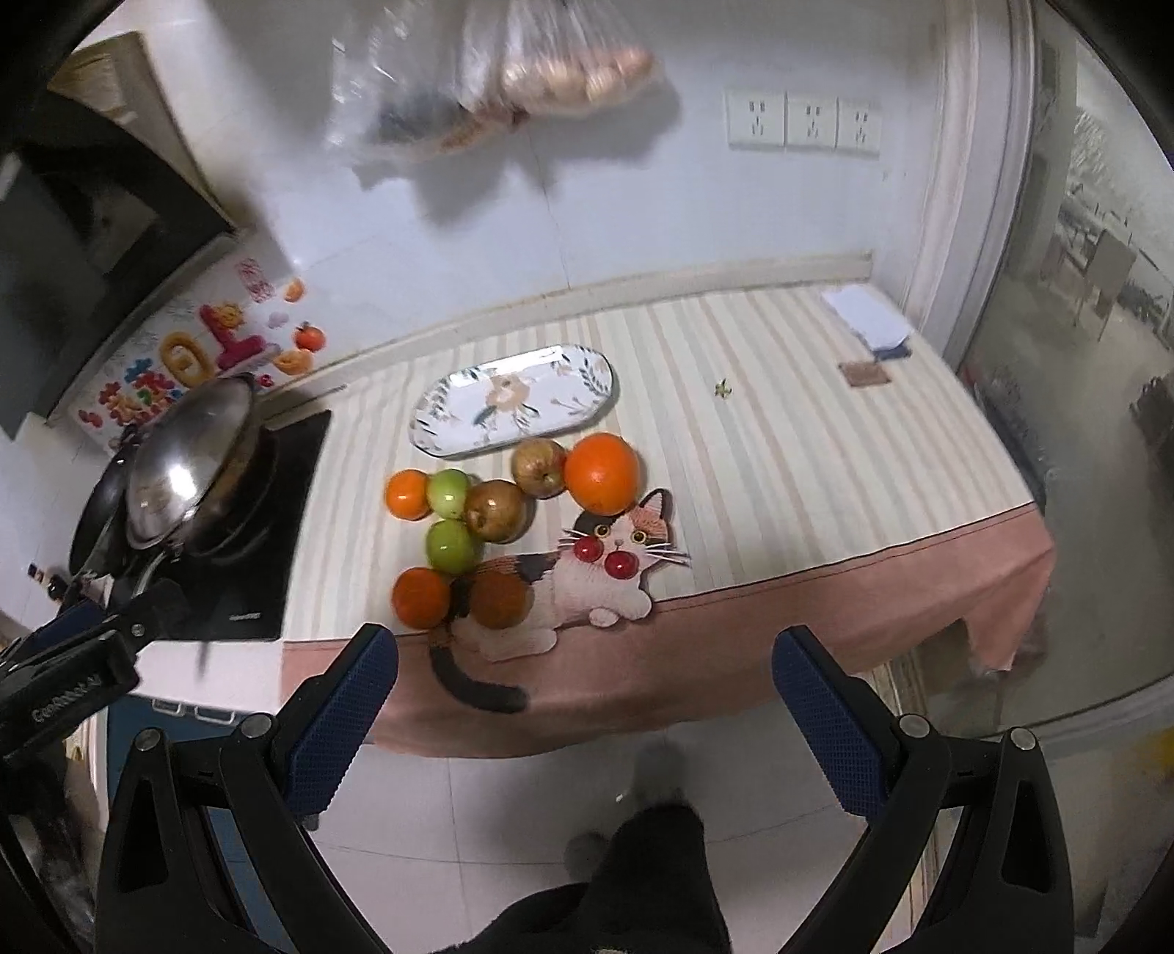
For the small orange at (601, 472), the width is 7.5 centimeters.
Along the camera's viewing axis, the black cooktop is 51.3 centimeters out.
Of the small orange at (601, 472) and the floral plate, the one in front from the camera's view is the small orange.
